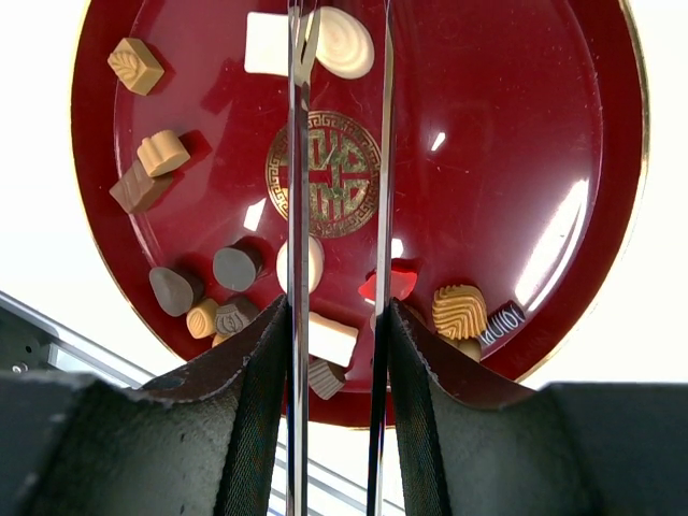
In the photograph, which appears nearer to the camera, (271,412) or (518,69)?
(271,412)

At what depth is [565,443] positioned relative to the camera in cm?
3.3

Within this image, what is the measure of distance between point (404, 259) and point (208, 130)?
0.14 metres

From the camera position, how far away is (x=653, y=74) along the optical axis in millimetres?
186

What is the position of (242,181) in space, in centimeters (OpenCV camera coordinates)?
(-6.1, -4.5, 24.9)

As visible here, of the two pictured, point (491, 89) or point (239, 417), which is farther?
point (491, 89)

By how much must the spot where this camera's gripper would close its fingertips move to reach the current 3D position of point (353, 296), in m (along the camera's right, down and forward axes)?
(0.007, 0.005, 0.103)

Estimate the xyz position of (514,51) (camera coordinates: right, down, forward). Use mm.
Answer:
(79, -96, 194)

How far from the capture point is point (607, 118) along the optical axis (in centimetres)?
18.9

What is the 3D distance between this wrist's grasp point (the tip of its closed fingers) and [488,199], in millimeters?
113

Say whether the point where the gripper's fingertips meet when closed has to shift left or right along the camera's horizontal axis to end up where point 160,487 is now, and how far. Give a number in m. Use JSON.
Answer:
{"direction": "left", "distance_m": 0.018}

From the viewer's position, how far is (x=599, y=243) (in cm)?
19.8

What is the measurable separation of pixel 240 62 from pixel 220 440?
0.22 metres

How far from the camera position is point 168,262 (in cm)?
28.0

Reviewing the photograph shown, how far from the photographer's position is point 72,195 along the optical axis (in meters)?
0.29

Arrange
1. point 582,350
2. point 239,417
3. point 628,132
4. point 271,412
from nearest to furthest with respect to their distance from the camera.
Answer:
point 239,417
point 271,412
point 628,132
point 582,350

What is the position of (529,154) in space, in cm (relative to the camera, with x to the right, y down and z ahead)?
(9.0, -5.1, 20.6)

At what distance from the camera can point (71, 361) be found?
340 mm

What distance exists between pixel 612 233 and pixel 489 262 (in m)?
0.06

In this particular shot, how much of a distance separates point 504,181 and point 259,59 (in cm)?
13.7

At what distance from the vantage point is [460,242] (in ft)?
0.74

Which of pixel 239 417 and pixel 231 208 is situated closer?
pixel 239 417

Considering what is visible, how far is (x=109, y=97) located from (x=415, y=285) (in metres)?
0.21

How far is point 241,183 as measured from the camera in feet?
0.82

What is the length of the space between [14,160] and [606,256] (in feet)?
1.22

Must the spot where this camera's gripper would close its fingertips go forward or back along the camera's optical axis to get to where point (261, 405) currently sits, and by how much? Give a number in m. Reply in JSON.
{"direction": "back", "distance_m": 0.062}

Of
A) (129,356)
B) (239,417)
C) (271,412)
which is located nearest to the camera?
(239,417)
